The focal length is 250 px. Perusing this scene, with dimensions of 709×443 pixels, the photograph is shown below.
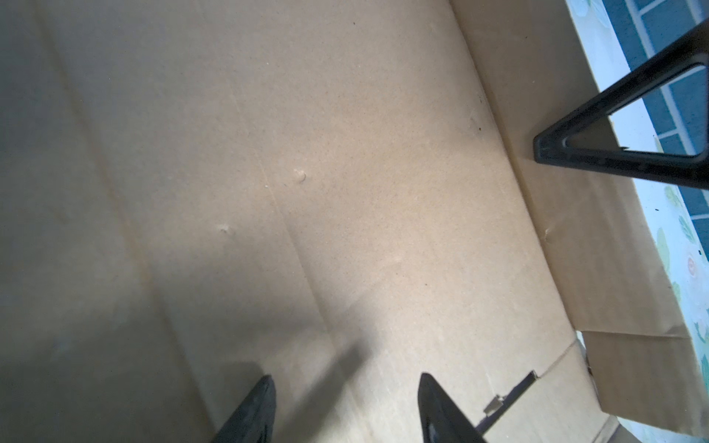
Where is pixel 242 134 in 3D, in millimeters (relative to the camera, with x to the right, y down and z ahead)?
(-45, -44, 110)

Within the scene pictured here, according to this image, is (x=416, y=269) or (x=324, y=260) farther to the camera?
(x=416, y=269)

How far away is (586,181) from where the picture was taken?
6.00 inches

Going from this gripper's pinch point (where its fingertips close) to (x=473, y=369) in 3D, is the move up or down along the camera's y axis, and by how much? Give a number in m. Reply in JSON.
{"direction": "down", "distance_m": 0.018}

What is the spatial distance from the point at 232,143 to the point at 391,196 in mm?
82

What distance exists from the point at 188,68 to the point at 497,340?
211 millimetres

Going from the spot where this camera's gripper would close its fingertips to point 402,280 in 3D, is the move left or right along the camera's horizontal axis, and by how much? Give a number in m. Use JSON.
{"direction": "right", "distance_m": 0.032}

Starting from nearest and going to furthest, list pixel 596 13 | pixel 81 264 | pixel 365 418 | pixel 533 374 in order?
pixel 81 264
pixel 365 418
pixel 533 374
pixel 596 13

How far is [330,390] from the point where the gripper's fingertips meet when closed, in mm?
20

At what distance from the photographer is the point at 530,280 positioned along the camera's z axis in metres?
0.17

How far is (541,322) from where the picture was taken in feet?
0.57

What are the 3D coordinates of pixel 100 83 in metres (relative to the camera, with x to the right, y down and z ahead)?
(-0.090, -0.055, 0.092)

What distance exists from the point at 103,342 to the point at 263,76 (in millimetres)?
117

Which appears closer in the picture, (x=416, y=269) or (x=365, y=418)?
(x=365, y=418)

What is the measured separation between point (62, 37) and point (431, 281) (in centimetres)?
18.1

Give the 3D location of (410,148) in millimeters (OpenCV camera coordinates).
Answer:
(39, -51, 147)

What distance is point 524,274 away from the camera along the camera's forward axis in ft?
0.56

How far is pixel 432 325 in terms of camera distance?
136 millimetres

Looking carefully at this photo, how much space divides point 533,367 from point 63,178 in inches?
10.01

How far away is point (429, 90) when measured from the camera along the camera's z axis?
0.523 feet

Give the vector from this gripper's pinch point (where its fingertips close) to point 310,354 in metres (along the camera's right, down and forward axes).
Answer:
(-0.014, -0.005, 0.014)

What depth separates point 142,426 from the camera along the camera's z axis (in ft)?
0.27

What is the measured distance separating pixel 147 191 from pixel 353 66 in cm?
11.7

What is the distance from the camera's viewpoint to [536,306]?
173mm

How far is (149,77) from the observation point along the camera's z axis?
98 mm

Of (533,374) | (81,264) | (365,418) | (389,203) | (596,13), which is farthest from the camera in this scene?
(596,13)
